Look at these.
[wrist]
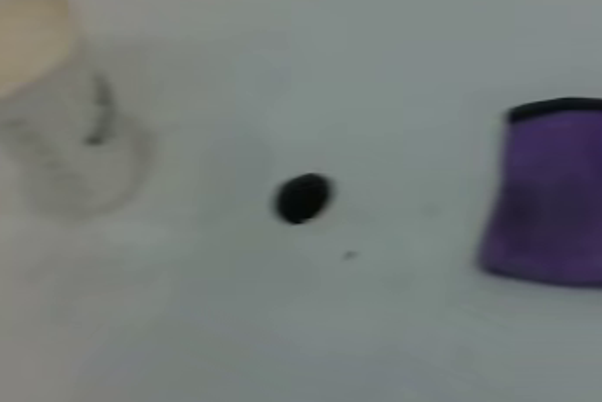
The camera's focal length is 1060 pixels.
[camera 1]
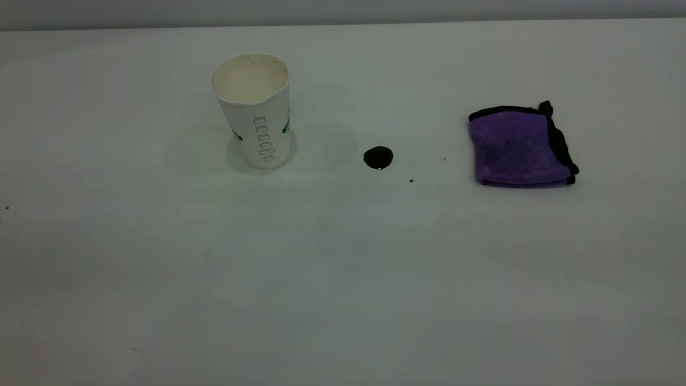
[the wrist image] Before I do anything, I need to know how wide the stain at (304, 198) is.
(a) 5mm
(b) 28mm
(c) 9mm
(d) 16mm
b
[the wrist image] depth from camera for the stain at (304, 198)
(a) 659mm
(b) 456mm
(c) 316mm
b
